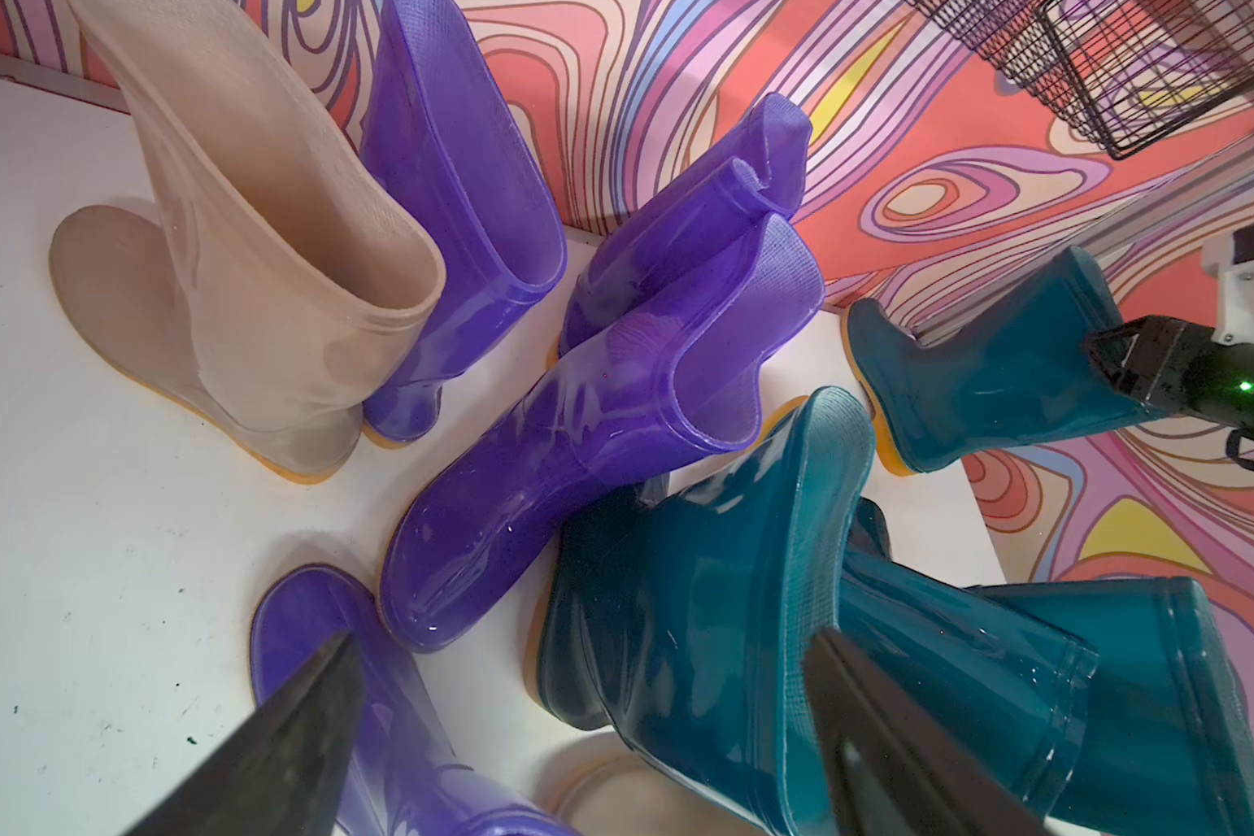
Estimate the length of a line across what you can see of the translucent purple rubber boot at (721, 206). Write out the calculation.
True size: about 26.4 cm
Endpoints: (559, 353), (811, 126)
Size in the image = sqrt((811 - 559)^2 + (353 - 126)^2) = 339 px
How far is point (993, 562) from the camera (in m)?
0.715
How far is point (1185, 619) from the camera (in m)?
0.350
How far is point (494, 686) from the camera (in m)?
0.394
